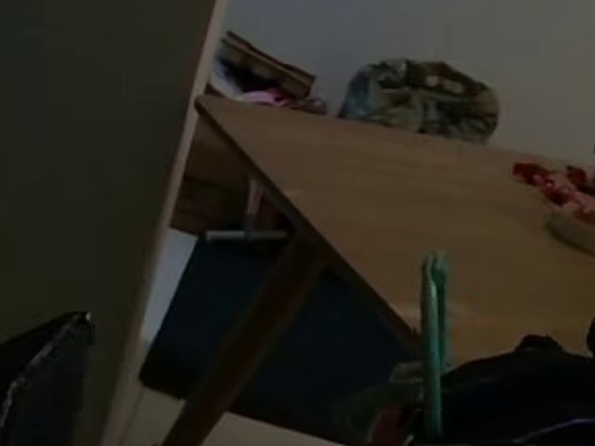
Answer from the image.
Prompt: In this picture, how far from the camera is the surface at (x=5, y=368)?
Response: It's roughly 8.7 cm from the lens.

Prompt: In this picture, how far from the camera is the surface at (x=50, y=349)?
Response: It's roughly 9.3 cm from the lens.

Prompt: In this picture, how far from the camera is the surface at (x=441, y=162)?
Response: It's roughly 96.1 cm from the lens.

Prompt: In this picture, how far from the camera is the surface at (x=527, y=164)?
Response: It's roughly 101.6 cm from the lens.

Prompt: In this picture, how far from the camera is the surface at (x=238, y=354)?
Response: It's roughly 95.0 cm from the lens.

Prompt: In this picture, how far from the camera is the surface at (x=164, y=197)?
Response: It's roughly 94.8 cm from the lens.

